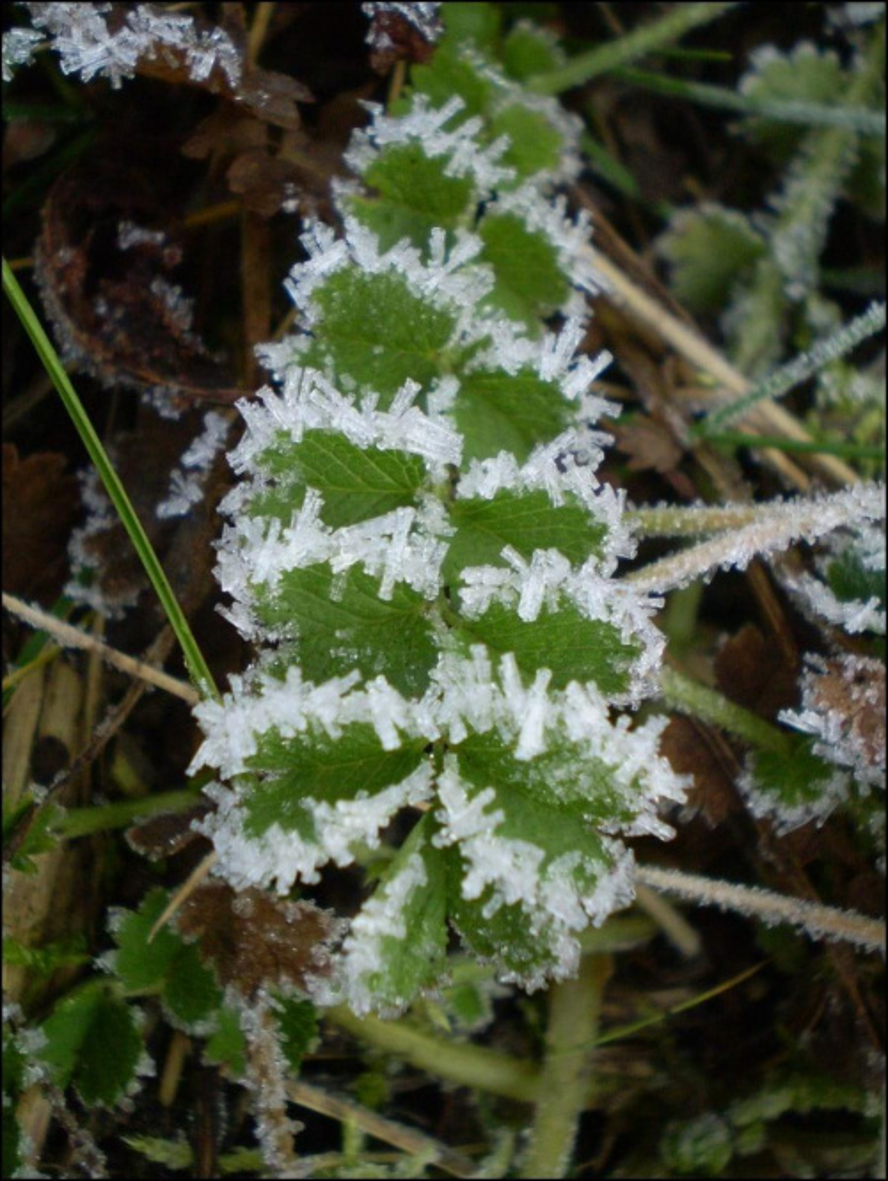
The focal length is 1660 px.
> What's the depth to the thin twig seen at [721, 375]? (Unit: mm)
Approximately 154 millimetres.
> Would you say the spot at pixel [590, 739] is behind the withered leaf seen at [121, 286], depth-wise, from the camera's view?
no
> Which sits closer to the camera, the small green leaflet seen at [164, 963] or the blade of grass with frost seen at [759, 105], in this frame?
Should be the small green leaflet.
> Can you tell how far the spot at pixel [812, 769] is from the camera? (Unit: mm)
The depth is 131 millimetres.
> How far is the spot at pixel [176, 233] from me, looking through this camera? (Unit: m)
0.139 metres or so.
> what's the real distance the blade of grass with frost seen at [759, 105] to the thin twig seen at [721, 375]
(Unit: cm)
approx 2.8 centimetres
